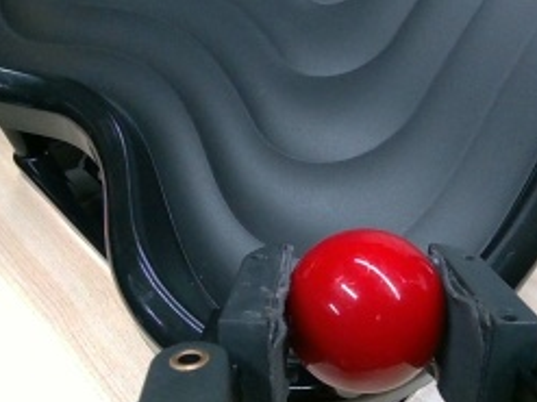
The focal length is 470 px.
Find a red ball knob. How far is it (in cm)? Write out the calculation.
Location: (366, 296)
Opposite edges: (366, 231), (366, 392)
Size in the image = 392 − 231 = 161 px
Actual size ≈ 3.0 cm
Depth = focal length × actual size / size in the image = 470 × 3.0 / 161 = 8.8 cm
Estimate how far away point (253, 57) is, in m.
0.182
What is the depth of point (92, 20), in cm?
19.5
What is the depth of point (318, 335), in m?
0.085
